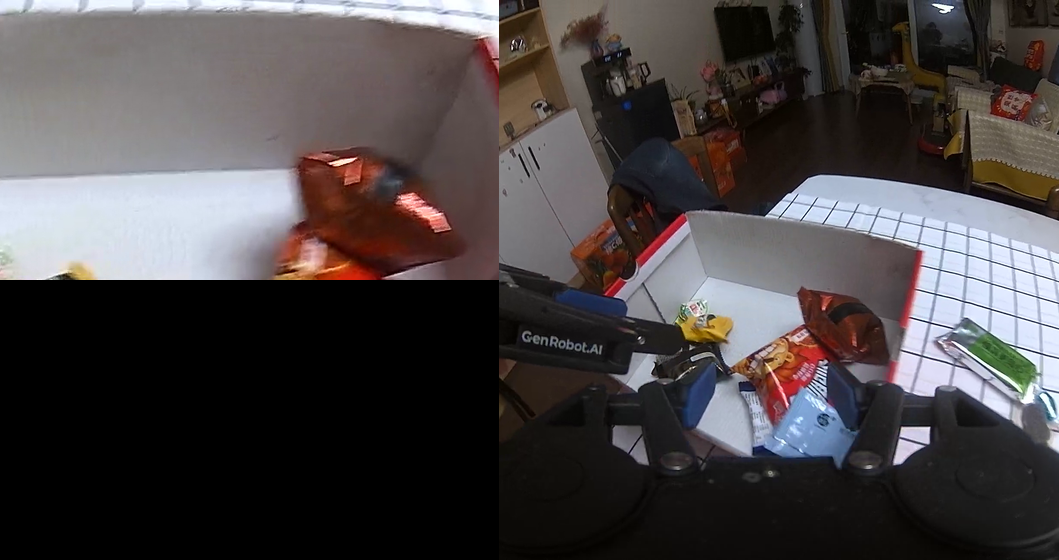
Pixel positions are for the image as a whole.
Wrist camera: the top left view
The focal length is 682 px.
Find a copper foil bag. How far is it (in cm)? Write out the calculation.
Position in the image: (370, 211)
Edges: (296, 165), (453, 257)
Size in the image = sqrt((453 - 296)^2 + (257 - 165)^2) = 182 px
Physical size ≈ 8.3 cm
Depth = focal length * physical size / size in the image = 682 * 8.3 / 182 = 31.1 cm
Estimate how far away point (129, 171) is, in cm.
36.7
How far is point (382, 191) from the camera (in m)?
0.29
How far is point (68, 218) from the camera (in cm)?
35.0
